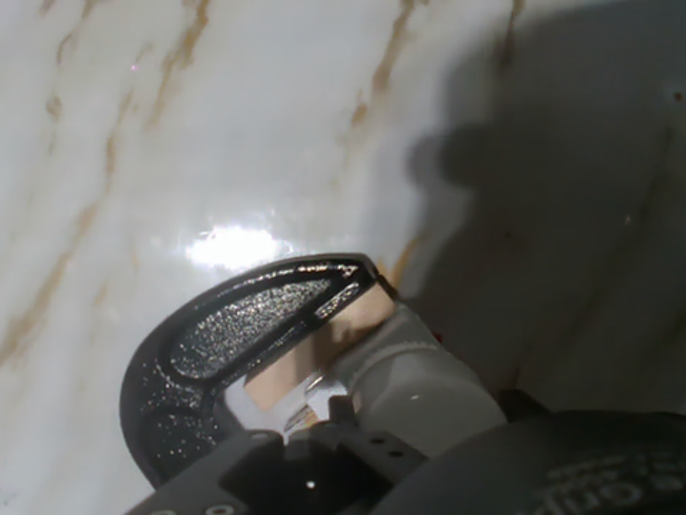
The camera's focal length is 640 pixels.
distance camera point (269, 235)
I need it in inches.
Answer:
~12 in
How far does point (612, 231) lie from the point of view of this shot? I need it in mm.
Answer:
~309 mm
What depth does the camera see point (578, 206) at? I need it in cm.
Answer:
~31 cm
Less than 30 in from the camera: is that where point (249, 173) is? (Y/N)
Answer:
Y
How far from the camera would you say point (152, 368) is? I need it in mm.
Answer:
~289 mm
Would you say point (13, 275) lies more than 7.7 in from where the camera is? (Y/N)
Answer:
Y
